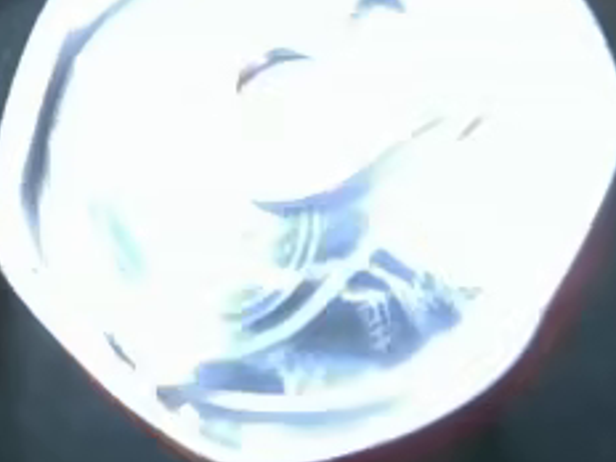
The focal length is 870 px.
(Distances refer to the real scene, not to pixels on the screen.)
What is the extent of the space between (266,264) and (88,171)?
19 mm

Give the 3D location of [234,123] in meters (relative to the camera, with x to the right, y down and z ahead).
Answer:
(-0.006, -0.009, 0.075)

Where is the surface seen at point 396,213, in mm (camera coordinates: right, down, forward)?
(7, -1, 71)

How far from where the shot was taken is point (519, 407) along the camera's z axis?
8.11 inches

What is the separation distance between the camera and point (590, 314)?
211mm

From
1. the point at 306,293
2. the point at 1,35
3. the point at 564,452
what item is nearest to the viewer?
the point at 306,293

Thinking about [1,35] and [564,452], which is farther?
[1,35]

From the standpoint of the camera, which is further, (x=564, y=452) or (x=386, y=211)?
(x=564, y=452)

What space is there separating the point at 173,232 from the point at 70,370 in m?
0.158

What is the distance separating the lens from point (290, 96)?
75 millimetres

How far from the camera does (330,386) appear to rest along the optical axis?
68 millimetres

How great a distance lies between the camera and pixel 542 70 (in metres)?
0.072

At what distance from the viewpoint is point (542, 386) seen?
20.7cm

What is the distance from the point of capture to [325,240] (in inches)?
2.81

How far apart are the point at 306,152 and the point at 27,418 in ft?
0.553

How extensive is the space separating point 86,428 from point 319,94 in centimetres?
16.2

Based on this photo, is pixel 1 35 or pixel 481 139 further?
pixel 1 35

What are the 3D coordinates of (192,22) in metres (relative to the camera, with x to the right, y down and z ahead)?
(-0.011, -0.019, 0.079)

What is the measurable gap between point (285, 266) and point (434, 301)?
0.48 inches

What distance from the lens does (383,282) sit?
0.229 feet

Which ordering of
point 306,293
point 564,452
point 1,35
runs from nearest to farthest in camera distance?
1. point 306,293
2. point 564,452
3. point 1,35

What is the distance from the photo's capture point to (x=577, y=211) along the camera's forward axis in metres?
0.069

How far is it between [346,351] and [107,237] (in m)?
0.023
